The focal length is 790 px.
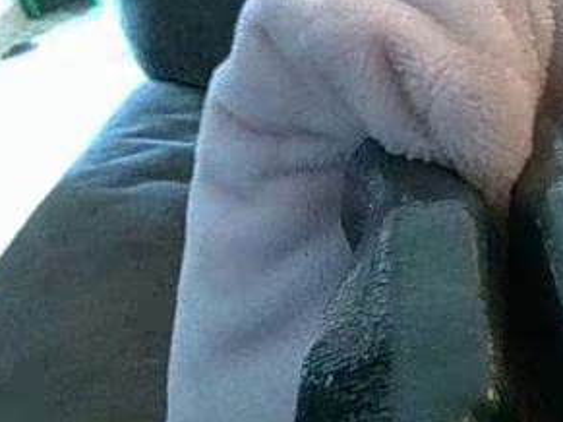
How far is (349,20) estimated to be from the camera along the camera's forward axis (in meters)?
0.086

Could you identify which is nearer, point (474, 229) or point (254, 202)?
point (474, 229)

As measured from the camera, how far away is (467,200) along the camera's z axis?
0.073 m

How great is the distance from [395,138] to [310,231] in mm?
29

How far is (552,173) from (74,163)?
62.2cm

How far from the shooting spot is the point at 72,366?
1.513 ft

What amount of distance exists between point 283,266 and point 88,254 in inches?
17.59

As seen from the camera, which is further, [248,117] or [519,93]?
[248,117]

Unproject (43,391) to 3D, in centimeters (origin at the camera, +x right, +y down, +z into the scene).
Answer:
(-12.6, 9.7, 45.0)

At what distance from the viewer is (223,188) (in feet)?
0.386

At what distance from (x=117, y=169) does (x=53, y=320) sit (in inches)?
6.60

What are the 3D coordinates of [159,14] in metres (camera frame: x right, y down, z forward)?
(-0.103, -0.166, 0.674)

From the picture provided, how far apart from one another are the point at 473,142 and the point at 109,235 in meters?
0.497

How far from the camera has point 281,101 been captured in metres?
0.102

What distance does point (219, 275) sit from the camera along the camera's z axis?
11.9cm

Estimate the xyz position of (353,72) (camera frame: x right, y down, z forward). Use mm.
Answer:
(8, -15, 85)

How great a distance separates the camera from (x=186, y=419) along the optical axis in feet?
0.399

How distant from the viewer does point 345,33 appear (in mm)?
86

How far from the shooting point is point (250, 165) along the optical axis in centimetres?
11.3
